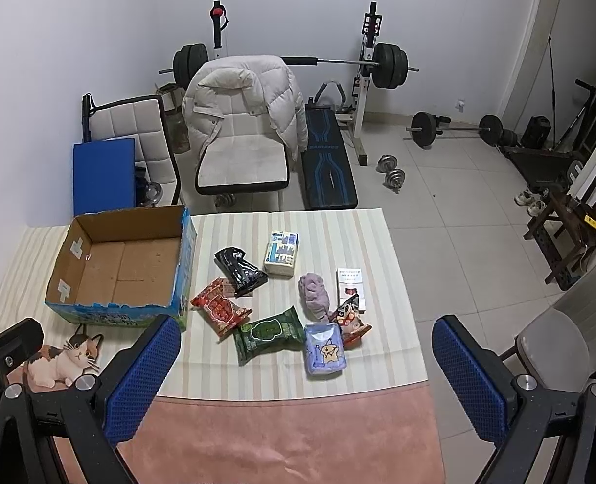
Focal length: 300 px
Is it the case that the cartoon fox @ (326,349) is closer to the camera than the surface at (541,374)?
yes
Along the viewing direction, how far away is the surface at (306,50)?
about 186.4cm
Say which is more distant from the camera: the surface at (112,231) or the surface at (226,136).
the surface at (226,136)
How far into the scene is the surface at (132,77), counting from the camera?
about 139.0cm
